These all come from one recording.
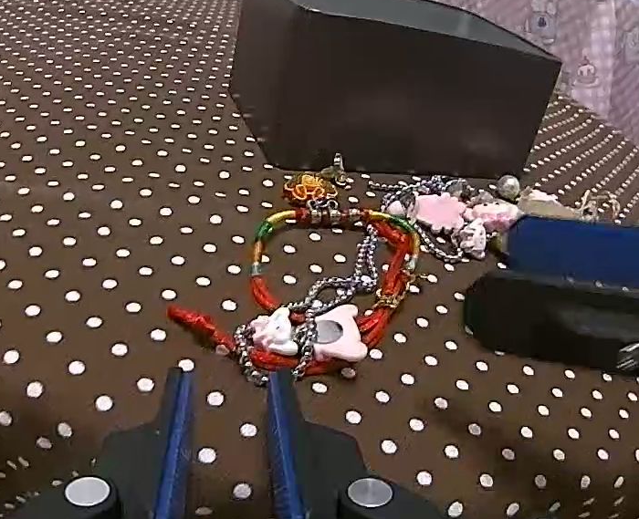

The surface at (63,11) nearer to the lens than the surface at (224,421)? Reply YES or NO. NO
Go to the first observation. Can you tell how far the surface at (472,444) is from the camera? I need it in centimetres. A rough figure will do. About 14 cm
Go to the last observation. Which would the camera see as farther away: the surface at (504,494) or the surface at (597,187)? The surface at (597,187)
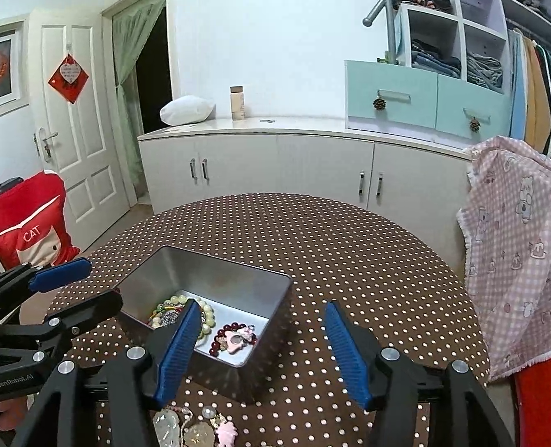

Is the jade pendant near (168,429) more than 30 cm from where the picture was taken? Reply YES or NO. NO
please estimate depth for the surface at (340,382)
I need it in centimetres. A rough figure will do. About 18 cm
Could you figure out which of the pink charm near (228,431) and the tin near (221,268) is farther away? The tin
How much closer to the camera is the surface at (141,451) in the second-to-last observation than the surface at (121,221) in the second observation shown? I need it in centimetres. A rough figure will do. 185 cm
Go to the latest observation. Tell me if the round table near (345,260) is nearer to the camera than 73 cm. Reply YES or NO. YES
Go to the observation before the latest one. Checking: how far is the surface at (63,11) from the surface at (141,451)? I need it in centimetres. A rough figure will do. About 39 cm
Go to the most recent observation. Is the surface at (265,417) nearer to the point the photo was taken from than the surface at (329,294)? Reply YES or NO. YES
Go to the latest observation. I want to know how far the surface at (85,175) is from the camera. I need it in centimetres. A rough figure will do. About 155 cm
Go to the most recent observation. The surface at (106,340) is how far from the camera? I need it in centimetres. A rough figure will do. About 21 cm
